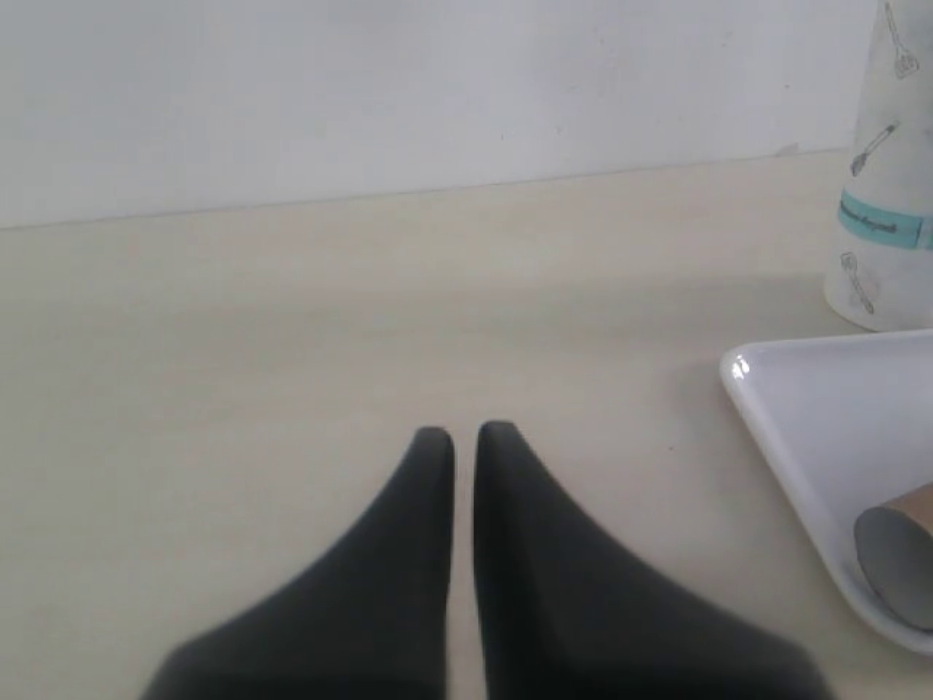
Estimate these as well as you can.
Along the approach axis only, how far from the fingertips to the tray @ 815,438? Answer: ~0.211 m
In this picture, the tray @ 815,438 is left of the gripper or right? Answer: right
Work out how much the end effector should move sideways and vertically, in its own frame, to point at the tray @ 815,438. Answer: right by 0.171 m, down by 0.108 m
